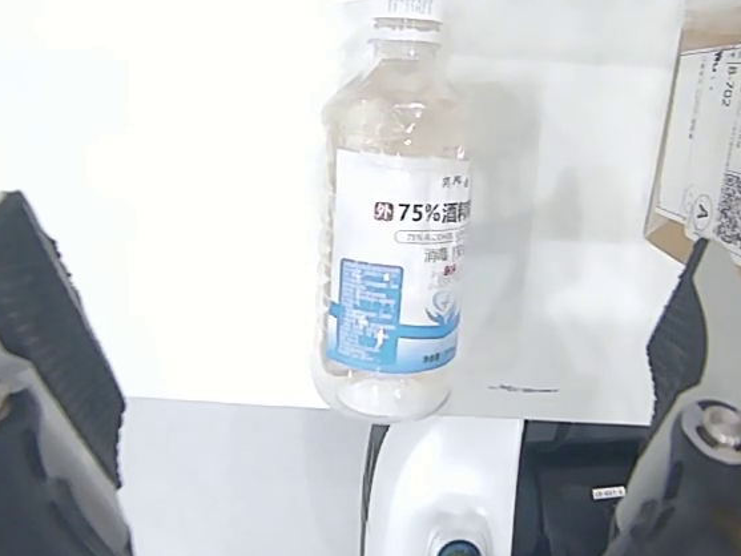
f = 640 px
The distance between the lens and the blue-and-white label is 251 mm.
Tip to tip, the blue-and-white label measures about 89 mm.
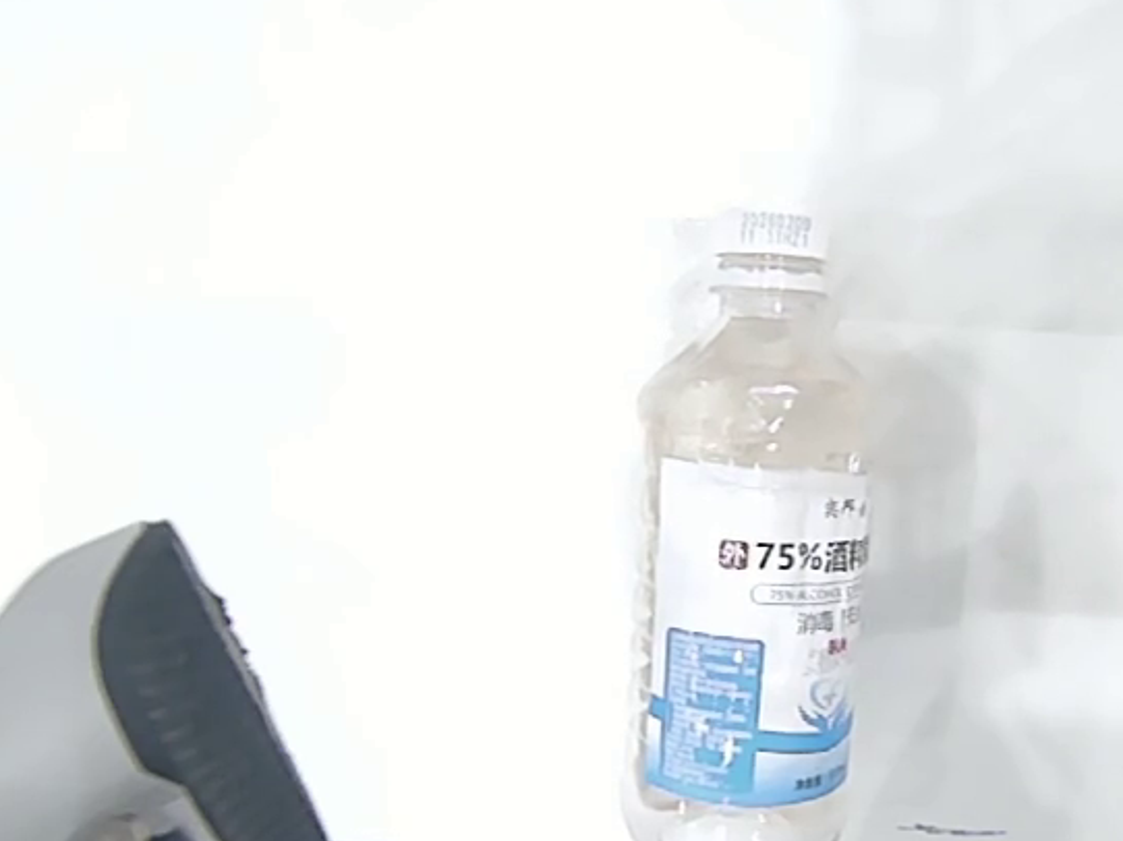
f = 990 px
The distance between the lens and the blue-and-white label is 250 mm.
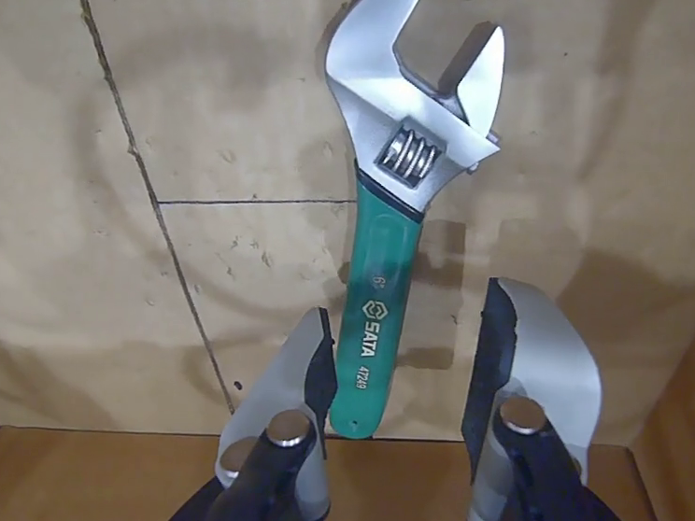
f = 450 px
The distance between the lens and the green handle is 125 mm.
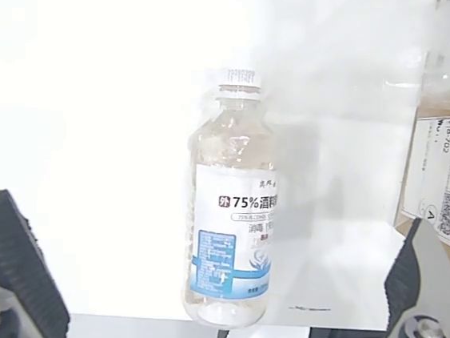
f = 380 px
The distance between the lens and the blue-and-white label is 246 mm.
